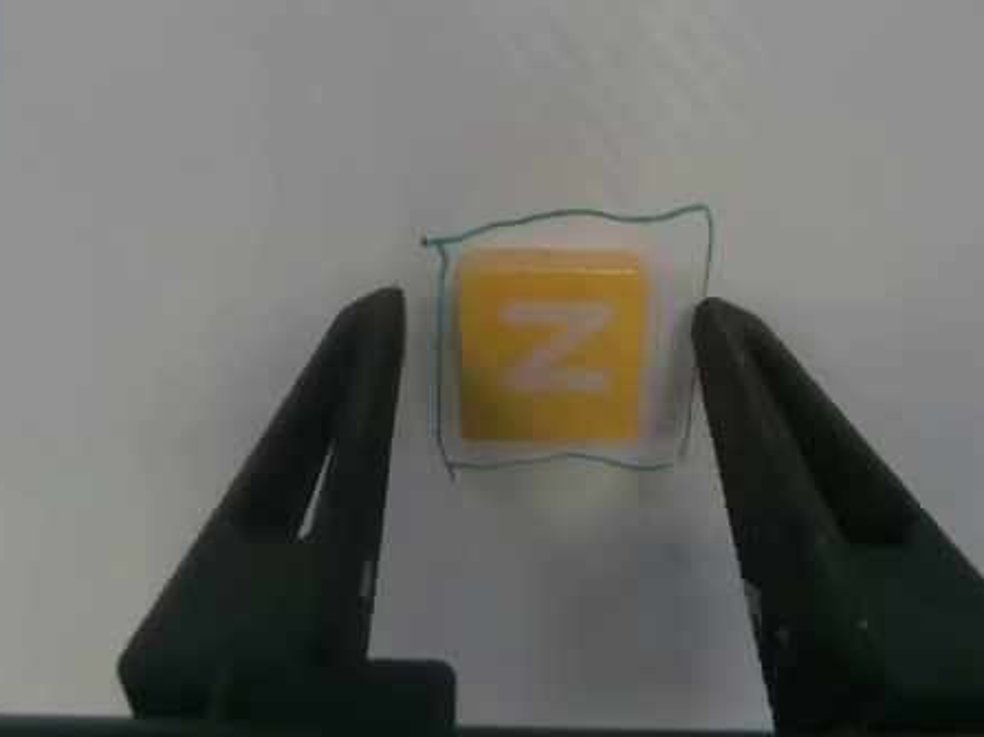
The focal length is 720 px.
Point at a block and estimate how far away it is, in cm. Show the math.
Location: (549, 300)
Endpoints: (552, 251), (552, 441)
Apparent span = 441 - 251 = 190 px
Actual span ≈ 3.4 cm
Distance = focal length * actual span / apparent span = 720 * 3.4 / 190 = 12.9 cm
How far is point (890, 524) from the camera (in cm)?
9.2
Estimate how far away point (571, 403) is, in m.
0.126
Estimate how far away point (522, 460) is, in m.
0.141
